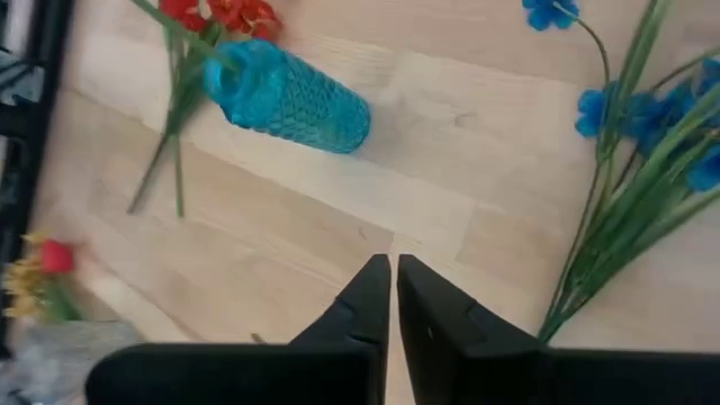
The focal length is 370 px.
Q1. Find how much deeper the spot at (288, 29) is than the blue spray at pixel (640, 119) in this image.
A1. ~13.5 cm

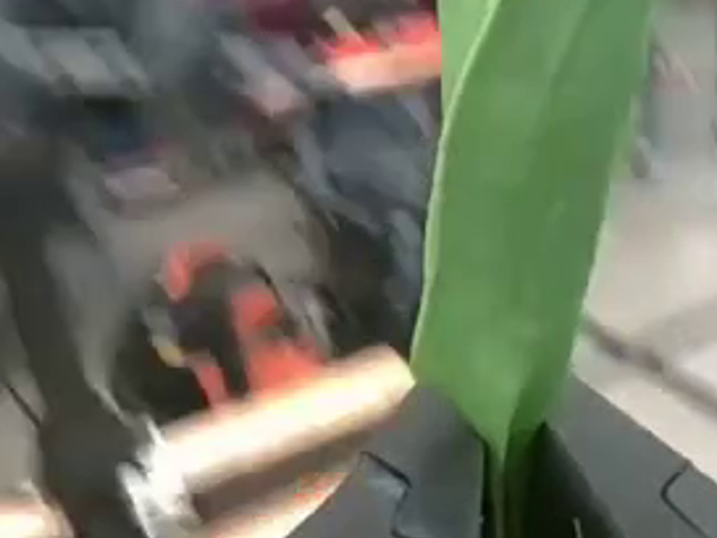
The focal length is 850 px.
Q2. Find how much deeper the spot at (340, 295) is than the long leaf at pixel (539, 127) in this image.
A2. ~262.3 cm

